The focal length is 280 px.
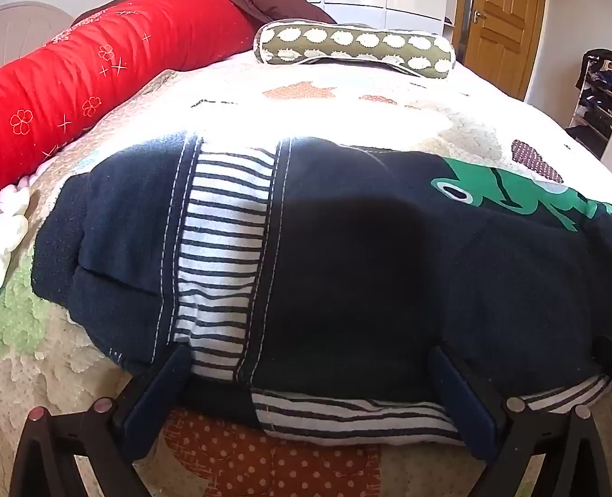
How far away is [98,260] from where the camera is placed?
94 millimetres

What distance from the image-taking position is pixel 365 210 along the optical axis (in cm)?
12.1

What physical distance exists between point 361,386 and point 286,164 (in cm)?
10.5

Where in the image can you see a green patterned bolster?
(356, 47)

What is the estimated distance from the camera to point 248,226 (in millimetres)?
122

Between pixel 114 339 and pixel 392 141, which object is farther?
pixel 392 141

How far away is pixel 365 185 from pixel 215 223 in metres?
0.07

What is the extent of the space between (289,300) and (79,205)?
10.6 centimetres

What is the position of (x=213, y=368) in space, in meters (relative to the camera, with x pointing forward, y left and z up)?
(0.089, 0.033, -0.042)

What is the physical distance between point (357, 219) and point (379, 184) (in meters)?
0.03

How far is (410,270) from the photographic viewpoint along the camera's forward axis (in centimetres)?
10.7

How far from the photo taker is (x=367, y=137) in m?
0.22

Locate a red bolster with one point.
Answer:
[61,107]

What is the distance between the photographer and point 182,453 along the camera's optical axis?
0.07m

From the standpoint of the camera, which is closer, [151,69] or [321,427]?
[321,427]

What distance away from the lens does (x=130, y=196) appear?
10.2cm

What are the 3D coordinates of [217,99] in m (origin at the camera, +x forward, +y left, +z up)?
(0.323, 0.117, 0.200)

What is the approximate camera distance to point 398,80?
35.6cm

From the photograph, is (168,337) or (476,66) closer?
(168,337)
